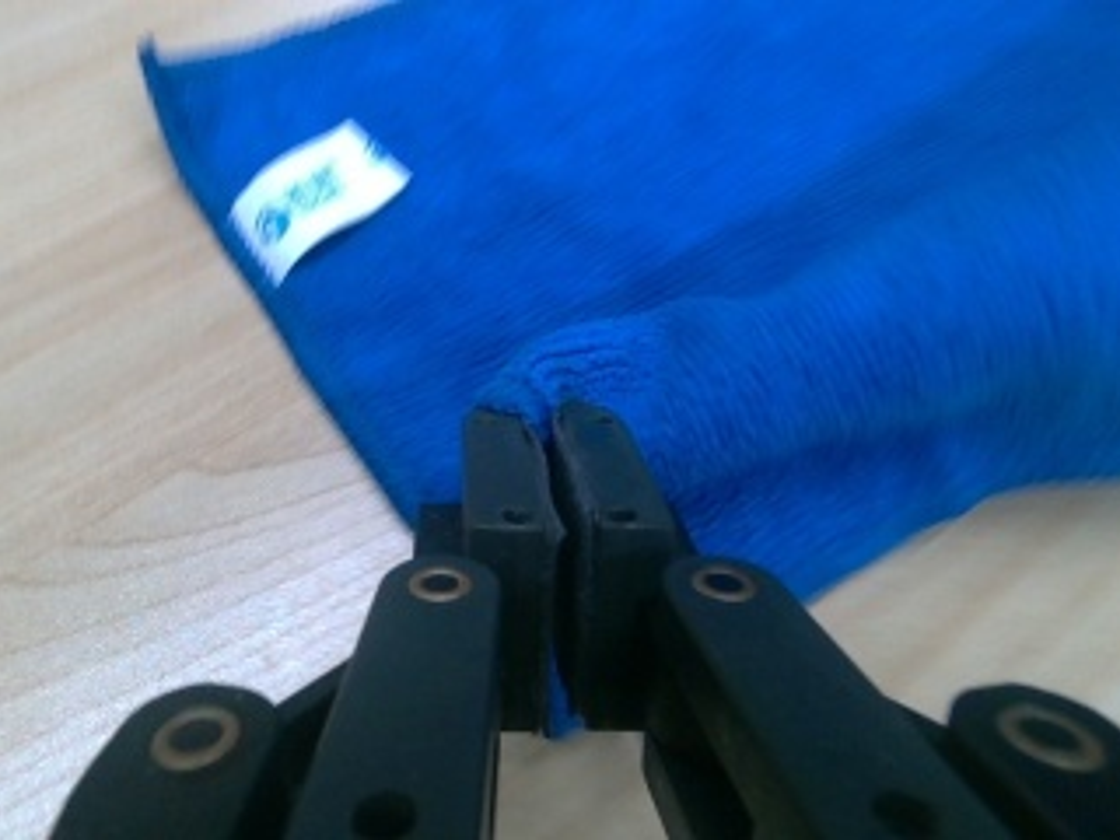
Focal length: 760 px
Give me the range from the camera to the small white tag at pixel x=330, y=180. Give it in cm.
Approximately 16.0 cm
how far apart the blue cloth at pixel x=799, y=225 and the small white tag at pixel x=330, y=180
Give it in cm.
Approximately 10.0 cm
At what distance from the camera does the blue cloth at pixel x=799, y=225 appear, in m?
Approximately 0.162 m
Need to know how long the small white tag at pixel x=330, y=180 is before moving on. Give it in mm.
Approximately 35 mm
